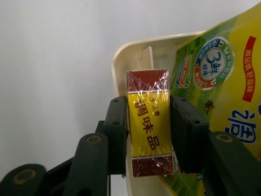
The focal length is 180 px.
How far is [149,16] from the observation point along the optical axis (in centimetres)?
21.6

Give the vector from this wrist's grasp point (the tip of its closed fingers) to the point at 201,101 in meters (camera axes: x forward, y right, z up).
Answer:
(0.026, 0.045, 0.004)

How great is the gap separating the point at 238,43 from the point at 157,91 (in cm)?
7.0

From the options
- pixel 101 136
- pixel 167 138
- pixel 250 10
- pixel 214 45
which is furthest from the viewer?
pixel 214 45

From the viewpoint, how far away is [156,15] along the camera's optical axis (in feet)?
0.713

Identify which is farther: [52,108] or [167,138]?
[52,108]

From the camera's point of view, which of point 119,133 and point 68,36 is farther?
point 68,36

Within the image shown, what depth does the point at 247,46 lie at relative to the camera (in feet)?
0.358

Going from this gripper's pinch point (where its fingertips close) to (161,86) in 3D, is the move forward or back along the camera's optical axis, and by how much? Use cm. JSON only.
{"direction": "back", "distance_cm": 1.9}

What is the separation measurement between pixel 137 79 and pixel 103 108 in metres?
0.136

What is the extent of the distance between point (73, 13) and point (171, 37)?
11.8cm

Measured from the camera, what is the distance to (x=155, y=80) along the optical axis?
0.304 feet

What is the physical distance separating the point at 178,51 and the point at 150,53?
56 millimetres

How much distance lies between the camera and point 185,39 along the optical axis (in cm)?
17.7

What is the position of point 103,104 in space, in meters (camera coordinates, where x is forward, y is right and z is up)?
(0.221, -0.034, -0.009)

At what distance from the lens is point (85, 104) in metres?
0.218

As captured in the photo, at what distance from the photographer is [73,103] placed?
217 millimetres

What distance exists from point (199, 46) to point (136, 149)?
0.377 ft

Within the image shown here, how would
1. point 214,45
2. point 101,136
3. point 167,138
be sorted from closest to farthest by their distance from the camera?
point 101,136 → point 167,138 → point 214,45

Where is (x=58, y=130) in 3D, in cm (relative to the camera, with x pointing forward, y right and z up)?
(21.8, -8.8, -4.0)

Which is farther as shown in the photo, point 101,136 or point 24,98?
point 24,98

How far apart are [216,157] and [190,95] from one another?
0.096 m

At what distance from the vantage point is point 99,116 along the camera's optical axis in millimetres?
222

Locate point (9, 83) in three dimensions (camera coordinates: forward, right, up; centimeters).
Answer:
(20.4, -13.9, 1.6)

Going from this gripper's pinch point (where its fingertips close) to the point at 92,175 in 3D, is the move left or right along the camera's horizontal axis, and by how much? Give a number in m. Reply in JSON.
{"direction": "left", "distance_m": 0.021}

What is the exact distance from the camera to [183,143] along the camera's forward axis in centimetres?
7.7

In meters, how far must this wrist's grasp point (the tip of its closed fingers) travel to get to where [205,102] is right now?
0.052
